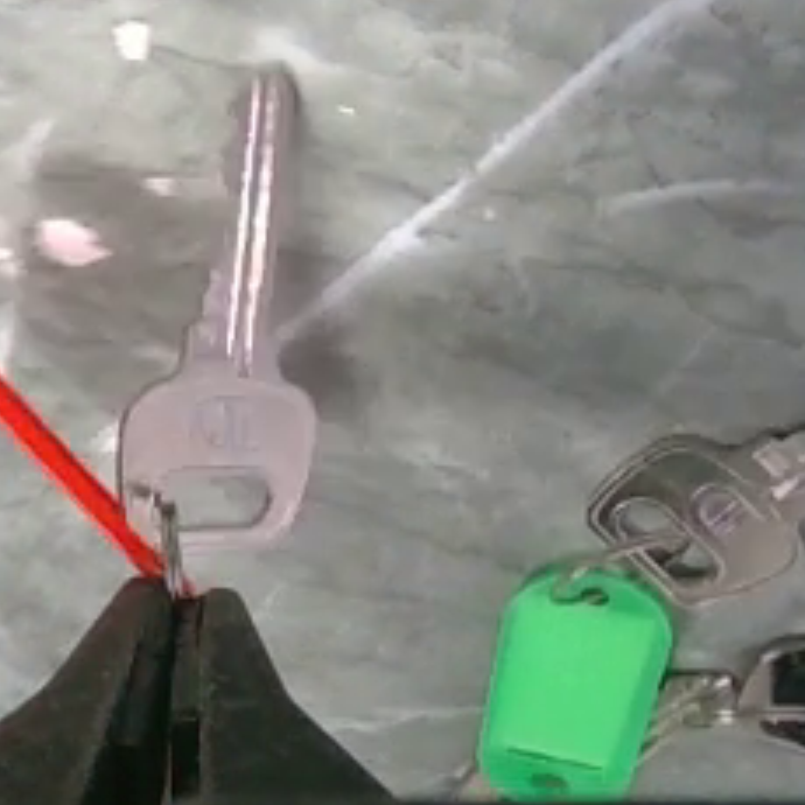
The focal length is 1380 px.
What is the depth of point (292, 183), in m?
0.157
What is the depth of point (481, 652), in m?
0.198
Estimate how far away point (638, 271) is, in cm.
15.3
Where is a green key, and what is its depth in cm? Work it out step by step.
Location: (586, 642)
Endpoints: (495, 671), (652, 704)
Size in pixels = √((652 - 495)² + (704 - 671)²) = 160 px
True size ≈ 2.2 cm
Distance from the camera = focal length × true size / size in pixels = 1380 × 2.2 / 160 = 19.0 cm
